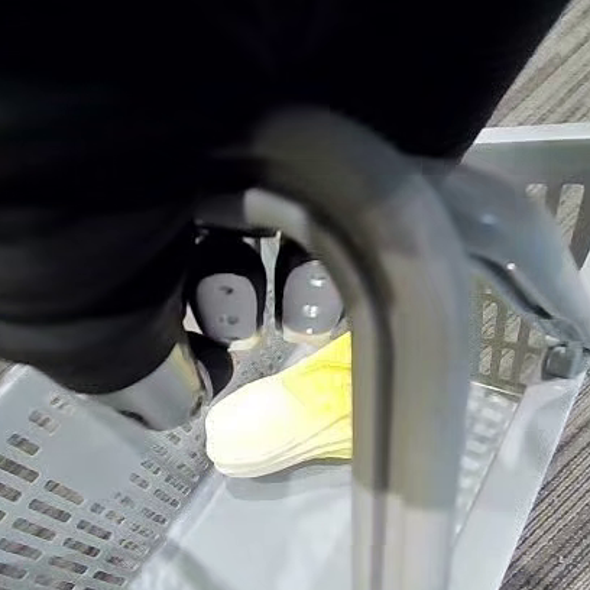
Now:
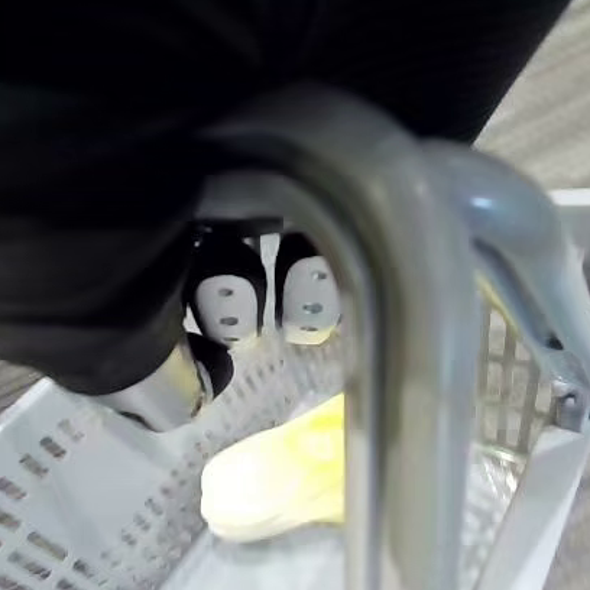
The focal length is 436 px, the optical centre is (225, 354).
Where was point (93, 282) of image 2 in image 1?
on the gripper
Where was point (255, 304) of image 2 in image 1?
on the gripper
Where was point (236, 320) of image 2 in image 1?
on the gripper
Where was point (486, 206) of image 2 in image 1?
on the gripper
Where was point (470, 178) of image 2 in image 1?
on the gripper
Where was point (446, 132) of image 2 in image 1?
on the gripper
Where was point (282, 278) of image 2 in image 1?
on the gripper
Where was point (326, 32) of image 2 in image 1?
on the gripper
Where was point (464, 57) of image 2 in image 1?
on the gripper
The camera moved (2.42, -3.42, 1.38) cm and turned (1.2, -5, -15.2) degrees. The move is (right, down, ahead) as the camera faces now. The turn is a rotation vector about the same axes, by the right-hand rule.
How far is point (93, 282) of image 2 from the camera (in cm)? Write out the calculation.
Match in image 1: it moves with the camera, so can't triangulate
Estimated depth ≈ 6.5 cm
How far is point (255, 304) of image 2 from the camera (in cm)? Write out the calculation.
Match in image 1: it moves with the camera, so can't triangulate
Estimated depth ≈ 10.2 cm
